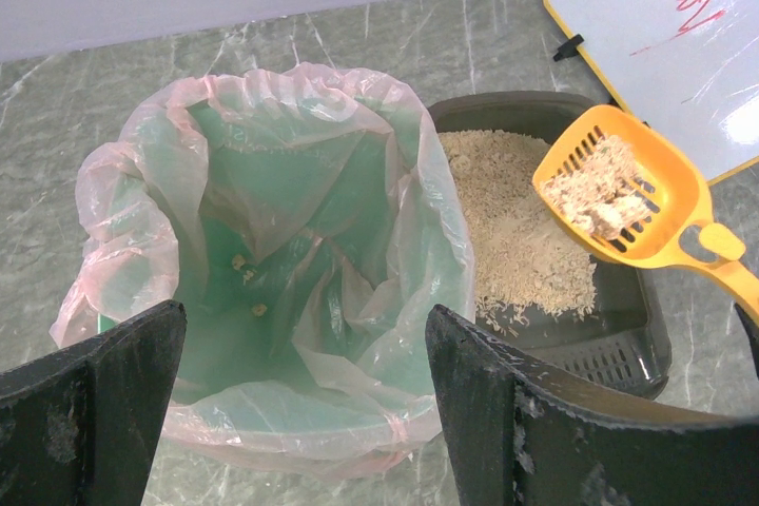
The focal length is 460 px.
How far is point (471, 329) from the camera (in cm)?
11.6
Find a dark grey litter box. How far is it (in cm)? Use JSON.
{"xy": [630, 361], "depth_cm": 44.4}
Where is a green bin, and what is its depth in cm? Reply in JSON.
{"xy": [287, 242], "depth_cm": 43.6}
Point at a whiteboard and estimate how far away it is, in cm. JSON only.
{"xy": [677, 63], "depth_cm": 55.3}
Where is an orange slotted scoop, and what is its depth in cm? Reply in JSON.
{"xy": [629, 194], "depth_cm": 33.8}
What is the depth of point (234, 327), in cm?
42.5
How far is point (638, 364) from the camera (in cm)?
44.2
